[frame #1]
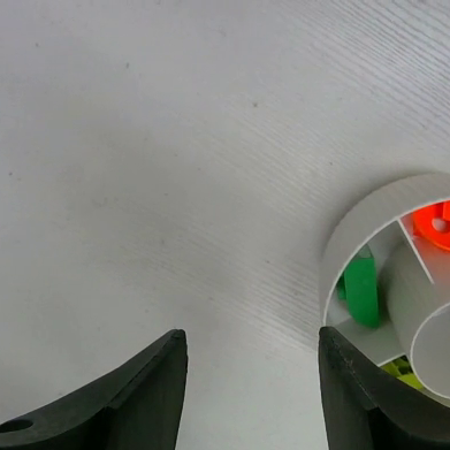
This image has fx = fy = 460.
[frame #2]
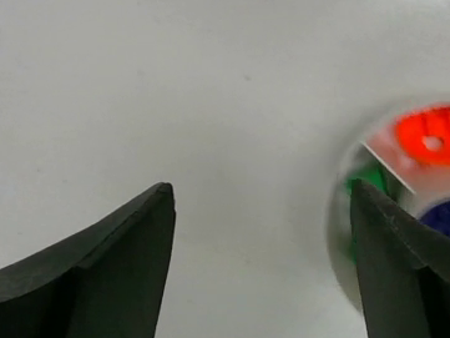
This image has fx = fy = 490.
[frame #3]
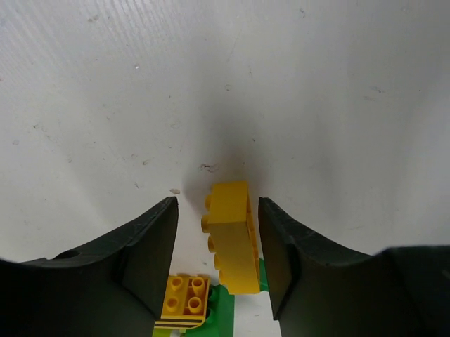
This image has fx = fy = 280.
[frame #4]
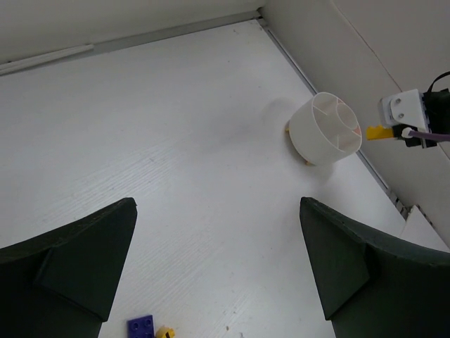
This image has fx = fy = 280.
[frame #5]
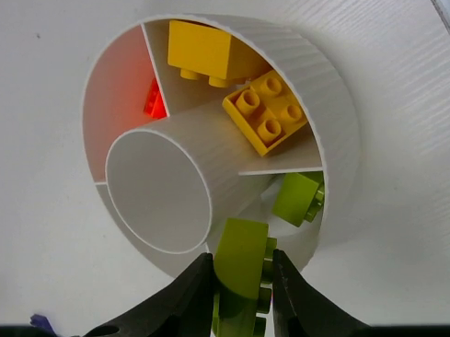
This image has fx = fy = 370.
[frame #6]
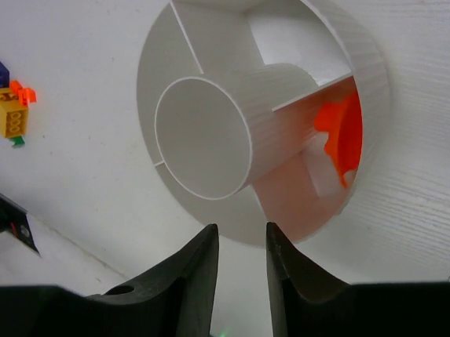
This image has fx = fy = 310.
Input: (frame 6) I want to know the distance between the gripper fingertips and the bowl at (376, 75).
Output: The gap is 12.0 cm.
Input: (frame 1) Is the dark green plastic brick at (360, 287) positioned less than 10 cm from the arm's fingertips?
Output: No.
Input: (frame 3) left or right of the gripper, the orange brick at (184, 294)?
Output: Left, I think.
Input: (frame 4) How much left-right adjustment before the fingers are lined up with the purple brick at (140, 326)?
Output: Roughly 10.4 cm left for the purple brick at (140, 326).
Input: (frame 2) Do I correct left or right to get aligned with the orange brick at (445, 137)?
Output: That's right.
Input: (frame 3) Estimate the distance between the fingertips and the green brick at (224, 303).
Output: My estimate: 10.2 cm.
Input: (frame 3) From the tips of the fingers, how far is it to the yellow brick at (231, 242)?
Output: Estimated at 2.3 cm.
